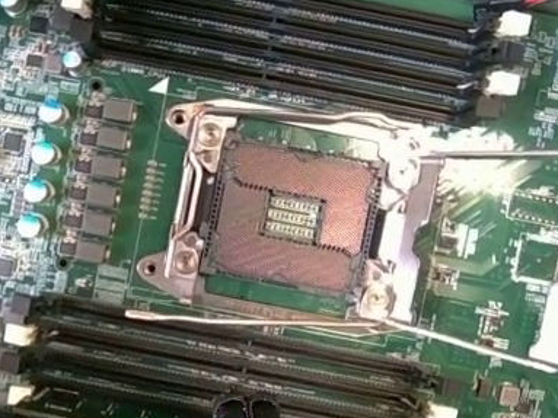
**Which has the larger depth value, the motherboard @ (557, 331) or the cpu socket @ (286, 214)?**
cpu socket

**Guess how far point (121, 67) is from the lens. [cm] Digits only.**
20.8

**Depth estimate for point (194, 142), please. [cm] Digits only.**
20.6

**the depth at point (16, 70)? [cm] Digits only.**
20.3

